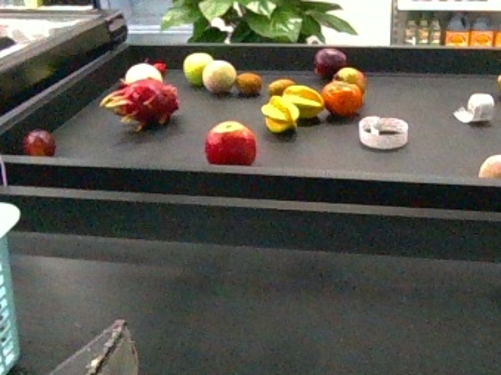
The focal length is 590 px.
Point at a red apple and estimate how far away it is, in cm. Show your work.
Pixel: (231, 140)
Edges: (206, 143), (256, 143)
Size in pixels = 256 - 206 = 50 px
Real size: about 8.9 cm
Distance from the camera = focal length * real size / size in pixels = 590 * 8.9 / 50 = 105.0 cm
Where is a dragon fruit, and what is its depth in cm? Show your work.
Pixel: (145, 101)
Edges: (107, 108), (177, 100)
Size in pixels = sqrt((177 - 107)^2 + (108 - 100)^2) = 70 px
Real size: about 14.5 cm
Distance from the camera = focal length * real size / size in pixels = 590 * 14.5 / 70 = 122.2 cm
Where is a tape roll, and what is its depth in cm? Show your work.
Pixel: (382, 133)
Edges: (359, 133), (407, 133)
Size in pixels = 407 - 359 = 48 px
Real size: about 9.3 cm
Distance from the camera = focal length * real size / size in pixels = 590 * 9.3 / 48 = 114.3 cm
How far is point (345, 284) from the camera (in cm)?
78.5
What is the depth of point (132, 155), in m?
1.13
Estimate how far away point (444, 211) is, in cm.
82.3
